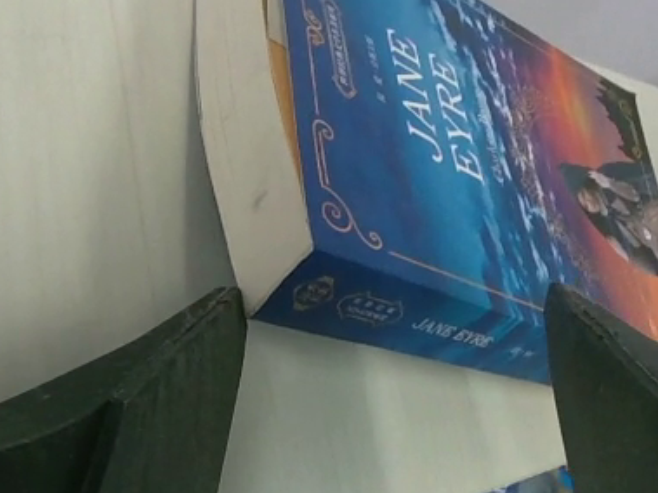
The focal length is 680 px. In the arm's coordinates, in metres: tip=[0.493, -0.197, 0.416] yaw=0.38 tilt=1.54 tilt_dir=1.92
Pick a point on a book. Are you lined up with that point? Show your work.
Book: pixel (421, 167)
Going straight down, the gripper lands at: (285, 370)
Error right in the image ≈ 0.012 m
Error up in the image ≈ 0.049 m
Image right, in the arm's axes = (cos(yaw), sin(yaw)) = (cos(0.38), sin(0.38)) = (0.929, 0.371)
Image up, in the arm's axes = (-sin(yaw), cos(yaw)) = (-0.371, 0.929)
Move = error right × image right + error up × image up = 0.012 × (0.929, 0.371) + 0.049 × (-0.371, 0.929) = (-0.007, 0.050) m
Target = tip + move = (0.493, -0.197) + (-0.007, 0.050) = (0.486, -0.147) m
Length of the move = √((-0.007)² + 0.050²) = 0.050 m
Lined up (within 0.02 m)? 0.050 ≥ 0.02, so no
